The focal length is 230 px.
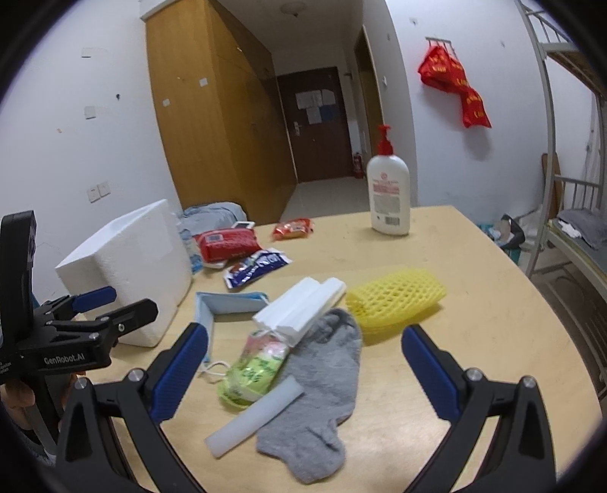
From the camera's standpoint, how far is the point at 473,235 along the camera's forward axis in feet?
1.177

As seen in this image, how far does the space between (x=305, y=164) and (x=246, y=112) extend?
2177mm

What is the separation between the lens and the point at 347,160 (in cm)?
375.4

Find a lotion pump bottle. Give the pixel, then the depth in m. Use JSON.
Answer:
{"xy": [389, 189], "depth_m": 0.365}

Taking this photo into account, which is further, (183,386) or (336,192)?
(336,192)

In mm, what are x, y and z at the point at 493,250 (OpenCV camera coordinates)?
(332, -14, 308)

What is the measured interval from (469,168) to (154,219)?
1795 mm

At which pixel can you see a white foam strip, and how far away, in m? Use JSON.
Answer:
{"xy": [254, 421], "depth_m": 0.162}

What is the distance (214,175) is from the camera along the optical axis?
5.239 ft

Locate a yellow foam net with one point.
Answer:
[395,299]

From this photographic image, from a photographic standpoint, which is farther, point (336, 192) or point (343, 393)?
point (336, 192)

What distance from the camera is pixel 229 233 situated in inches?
16.77

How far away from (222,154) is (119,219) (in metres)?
1.377

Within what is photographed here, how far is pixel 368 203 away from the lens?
263.3 centimetres

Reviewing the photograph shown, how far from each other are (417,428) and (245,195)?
1796mm

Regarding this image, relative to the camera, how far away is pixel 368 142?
2.821 m

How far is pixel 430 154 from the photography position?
1264 mm

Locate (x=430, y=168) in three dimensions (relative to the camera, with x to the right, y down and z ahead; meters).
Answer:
(0.850, -0.602, 1.314)

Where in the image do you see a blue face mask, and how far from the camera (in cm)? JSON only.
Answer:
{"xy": [224, 303], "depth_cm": 29.0}

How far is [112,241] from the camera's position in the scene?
0.209 m

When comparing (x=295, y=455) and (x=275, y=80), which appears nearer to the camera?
(x=295, y=455)

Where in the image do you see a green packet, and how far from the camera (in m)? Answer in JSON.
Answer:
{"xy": [254, 368], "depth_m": 0.198}

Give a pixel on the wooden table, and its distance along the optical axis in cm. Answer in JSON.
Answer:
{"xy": [493, 341], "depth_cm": 17.9}
